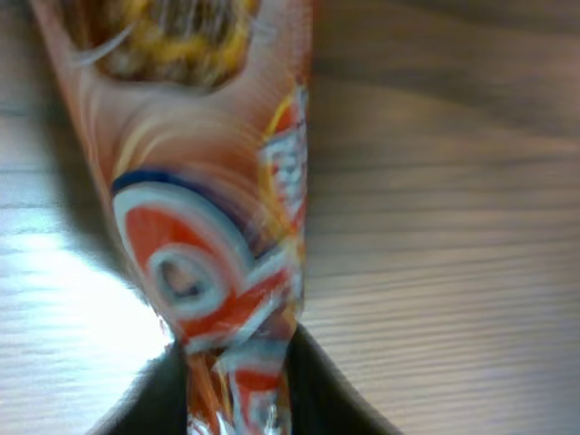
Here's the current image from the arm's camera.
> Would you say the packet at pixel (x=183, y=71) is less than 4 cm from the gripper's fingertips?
no
